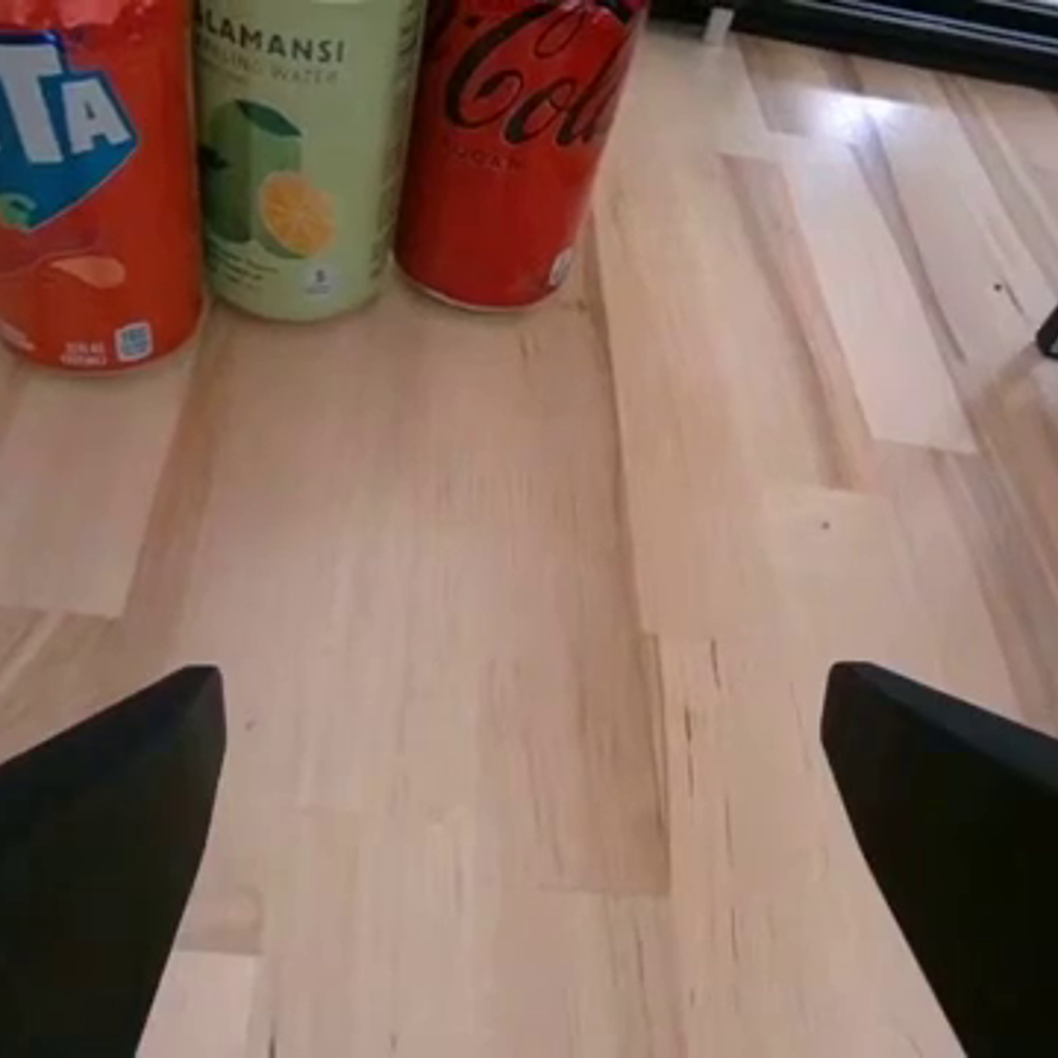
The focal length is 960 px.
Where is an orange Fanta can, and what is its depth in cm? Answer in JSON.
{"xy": [57, 74], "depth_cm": 21.4}
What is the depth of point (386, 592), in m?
0.26
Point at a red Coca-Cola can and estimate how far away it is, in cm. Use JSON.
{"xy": [521, 57], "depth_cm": 26.4}
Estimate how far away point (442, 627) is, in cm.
25.8
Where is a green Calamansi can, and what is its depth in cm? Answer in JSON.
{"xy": [307, 60], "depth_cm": 24.6}
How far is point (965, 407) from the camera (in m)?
0.35
